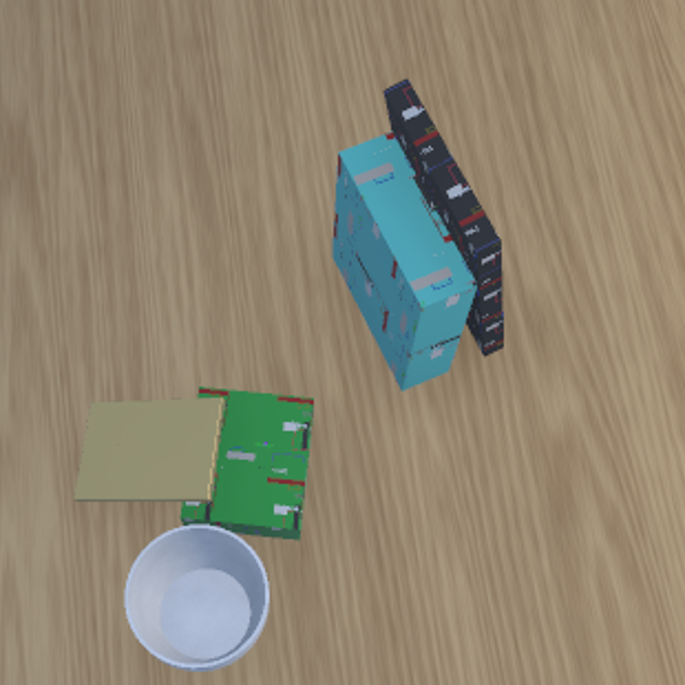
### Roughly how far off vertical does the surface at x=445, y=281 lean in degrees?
89°

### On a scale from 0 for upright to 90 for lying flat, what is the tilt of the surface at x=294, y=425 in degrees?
90°

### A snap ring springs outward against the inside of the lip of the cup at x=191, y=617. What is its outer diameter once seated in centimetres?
8.3 centimetres

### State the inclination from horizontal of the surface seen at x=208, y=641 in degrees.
0°

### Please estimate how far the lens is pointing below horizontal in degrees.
66°

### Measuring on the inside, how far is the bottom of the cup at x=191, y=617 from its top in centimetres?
6.4 centimetres

